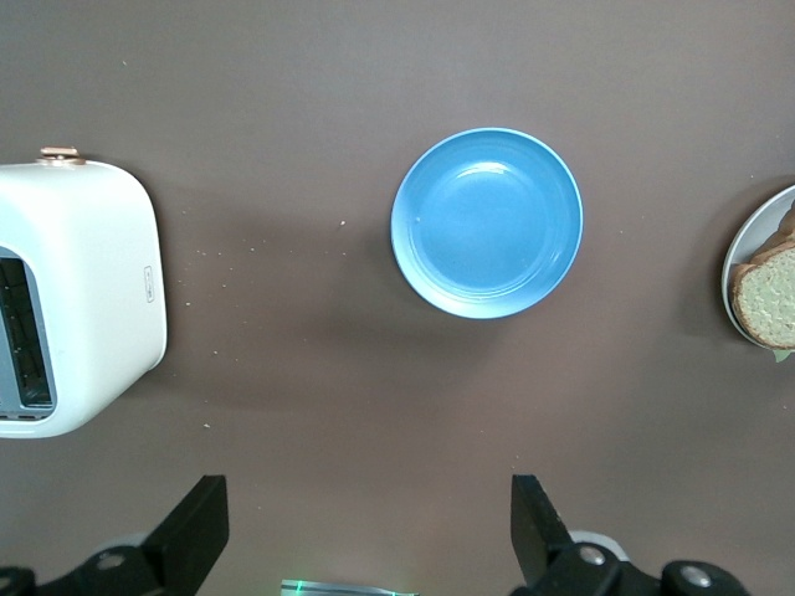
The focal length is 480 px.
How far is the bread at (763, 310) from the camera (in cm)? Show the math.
True size ~ 10.4 cm
Endpoints: (763, 251), (763, 344)
Size in pixels = 344 - 251 = 93 px
Distance from the camera = focal length * true size / size in pixels = 480 * 10.4 / 93 = 53.7 cm
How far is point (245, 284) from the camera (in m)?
0.534
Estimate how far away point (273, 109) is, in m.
0.479
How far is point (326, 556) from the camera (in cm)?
65.5
